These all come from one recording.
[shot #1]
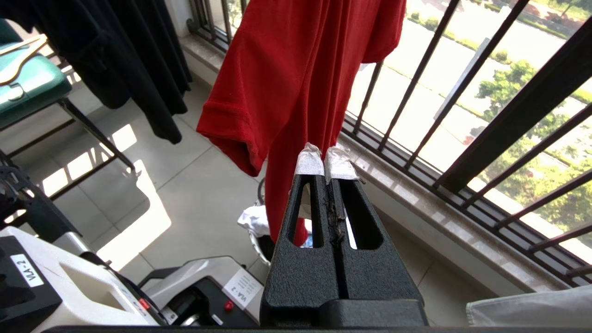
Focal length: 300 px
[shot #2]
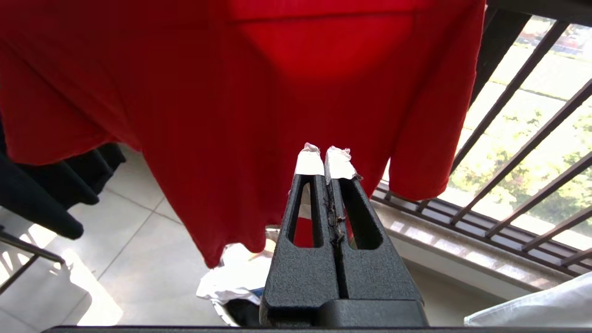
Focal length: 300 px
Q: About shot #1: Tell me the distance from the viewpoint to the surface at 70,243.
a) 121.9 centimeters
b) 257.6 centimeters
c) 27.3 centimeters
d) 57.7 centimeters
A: d
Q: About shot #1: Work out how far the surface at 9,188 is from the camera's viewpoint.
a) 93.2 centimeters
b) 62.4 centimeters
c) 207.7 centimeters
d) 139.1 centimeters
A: b
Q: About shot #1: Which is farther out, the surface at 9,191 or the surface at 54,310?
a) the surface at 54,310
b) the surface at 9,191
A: b
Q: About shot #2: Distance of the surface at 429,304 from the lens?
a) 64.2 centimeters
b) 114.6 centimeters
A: b
